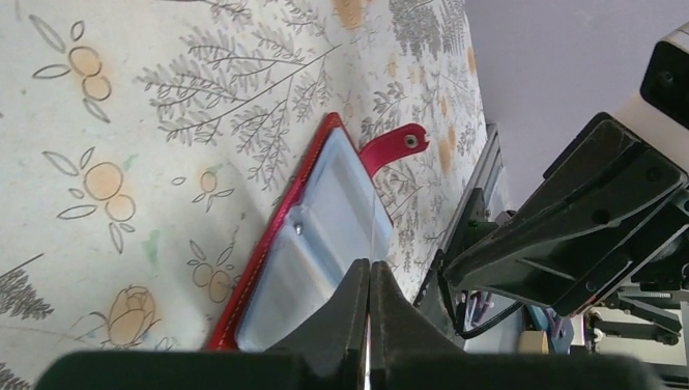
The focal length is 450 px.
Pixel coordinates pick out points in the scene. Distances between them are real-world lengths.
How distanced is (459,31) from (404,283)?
14.39 inches

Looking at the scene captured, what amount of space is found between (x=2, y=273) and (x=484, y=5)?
674mm

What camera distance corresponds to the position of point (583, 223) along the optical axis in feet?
0.702

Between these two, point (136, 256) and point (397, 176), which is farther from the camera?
point (397, 176)

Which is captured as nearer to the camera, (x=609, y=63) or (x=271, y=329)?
(x=271, y=329)

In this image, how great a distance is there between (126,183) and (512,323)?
2.260 ft

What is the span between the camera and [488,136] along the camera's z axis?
27.34 inches

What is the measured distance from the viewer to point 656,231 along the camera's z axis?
0.227m

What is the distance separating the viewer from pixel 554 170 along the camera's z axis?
25.3cm

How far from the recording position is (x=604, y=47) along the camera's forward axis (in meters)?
0.613

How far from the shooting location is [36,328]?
12.4 cm

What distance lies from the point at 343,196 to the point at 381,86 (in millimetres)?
123

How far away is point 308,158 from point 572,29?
0.557 m

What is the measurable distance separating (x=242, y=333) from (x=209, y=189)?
5.8 centimetres

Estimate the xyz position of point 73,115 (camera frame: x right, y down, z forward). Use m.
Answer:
(-0.080, -0.023, 0.138)

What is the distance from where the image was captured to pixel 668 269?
31.2 centimetres

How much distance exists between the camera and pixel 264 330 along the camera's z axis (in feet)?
0.613

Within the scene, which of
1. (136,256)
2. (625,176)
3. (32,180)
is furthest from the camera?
(625,176)

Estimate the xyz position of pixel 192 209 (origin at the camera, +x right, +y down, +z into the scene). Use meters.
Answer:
(-0.057, 0.005, 0.174)

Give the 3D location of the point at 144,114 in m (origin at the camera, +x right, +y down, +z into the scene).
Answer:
(-0.068, -0.027, 0.159)

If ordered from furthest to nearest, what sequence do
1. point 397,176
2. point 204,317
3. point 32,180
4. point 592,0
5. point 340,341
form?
point 592,0
point 397,176
point 204,317
point 32,180
point 340,341

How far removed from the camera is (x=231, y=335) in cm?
17.9

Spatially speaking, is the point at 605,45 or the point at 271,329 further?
the point at 605,45
